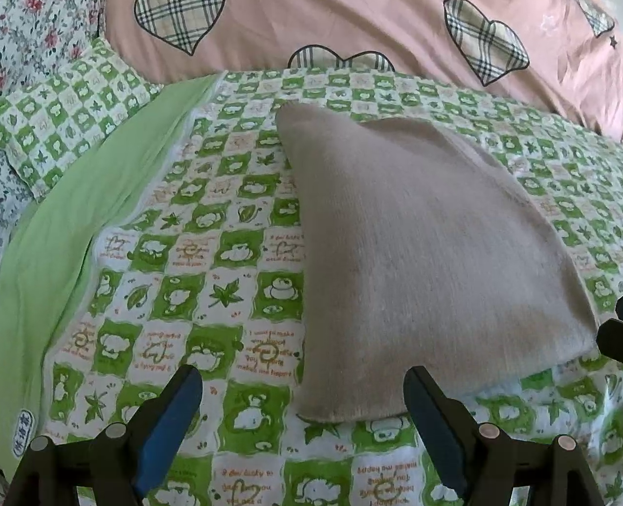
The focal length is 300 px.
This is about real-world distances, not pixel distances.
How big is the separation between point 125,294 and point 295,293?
142mm

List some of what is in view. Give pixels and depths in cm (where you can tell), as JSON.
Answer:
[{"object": "plain green sheet strip", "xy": [79, 232], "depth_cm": 26.7}, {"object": "beige knit garment", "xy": [426, 262], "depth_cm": 16.6}, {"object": "checked pillow", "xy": [63, 110]}, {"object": "green-and-white checked bedsheet", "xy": [230, 301], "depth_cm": 21.5}]

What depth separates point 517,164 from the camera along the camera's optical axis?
360 millimetres

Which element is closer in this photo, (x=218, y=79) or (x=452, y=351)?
(x=452, y=351)

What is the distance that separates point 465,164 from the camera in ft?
0.818

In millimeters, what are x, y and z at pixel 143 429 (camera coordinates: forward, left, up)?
(64, 47, -48)

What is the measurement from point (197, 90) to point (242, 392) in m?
0.535

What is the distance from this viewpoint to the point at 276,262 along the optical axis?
240 mm

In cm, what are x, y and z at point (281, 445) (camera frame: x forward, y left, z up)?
(14.2, 1.6, -10.6)

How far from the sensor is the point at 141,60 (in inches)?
19.17

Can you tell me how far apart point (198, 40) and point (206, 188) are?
0.403 meters

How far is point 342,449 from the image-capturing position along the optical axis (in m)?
0.140

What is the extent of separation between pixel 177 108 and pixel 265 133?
0.211 metres

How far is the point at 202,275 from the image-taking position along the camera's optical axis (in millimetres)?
232

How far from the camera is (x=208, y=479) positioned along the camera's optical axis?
12.6 centimetres

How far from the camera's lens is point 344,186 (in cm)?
19.3

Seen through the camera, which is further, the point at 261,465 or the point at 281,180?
the point at 281,180
